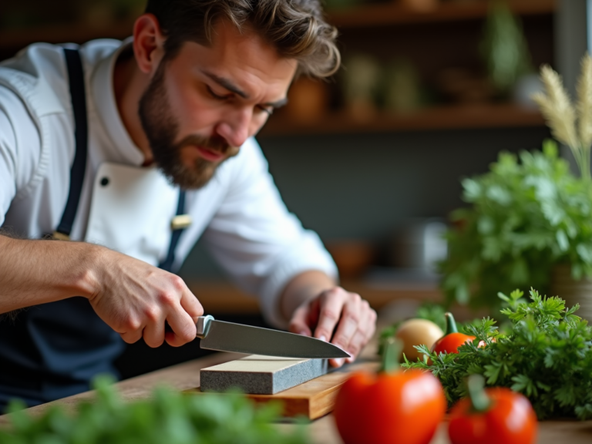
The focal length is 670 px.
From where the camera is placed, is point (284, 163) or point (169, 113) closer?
point (169, 113)

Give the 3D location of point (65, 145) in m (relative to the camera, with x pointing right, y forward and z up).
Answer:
(-0.48, 1.39, 0.16)

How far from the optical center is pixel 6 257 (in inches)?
39.8

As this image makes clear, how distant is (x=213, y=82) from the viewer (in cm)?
125

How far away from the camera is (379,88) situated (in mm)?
3188

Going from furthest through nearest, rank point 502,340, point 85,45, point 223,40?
point 85,45
point 223,40
point 502,340

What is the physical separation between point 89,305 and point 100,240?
0.15m

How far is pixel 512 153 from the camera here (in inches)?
125

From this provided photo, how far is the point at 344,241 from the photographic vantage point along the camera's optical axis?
3324 millimetres

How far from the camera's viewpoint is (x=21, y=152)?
49.9 inches

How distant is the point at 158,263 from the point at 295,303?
0.36 metres

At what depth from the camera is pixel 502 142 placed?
3.16 meters

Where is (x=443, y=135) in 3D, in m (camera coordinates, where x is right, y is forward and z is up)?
(0.71, 3.23, 0.42)

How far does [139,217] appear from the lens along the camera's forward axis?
59.9 inches

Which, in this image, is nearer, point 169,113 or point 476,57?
point 169,113

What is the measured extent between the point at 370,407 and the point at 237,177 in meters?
1.20

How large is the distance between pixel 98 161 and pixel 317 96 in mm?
1906

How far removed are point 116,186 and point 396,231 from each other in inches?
81.9

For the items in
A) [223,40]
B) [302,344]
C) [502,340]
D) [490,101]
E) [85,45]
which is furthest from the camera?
[490,101]

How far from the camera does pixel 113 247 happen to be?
150cm

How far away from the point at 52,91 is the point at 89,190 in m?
0.22

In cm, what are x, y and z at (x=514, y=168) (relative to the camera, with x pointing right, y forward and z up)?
(48, 147, 12)
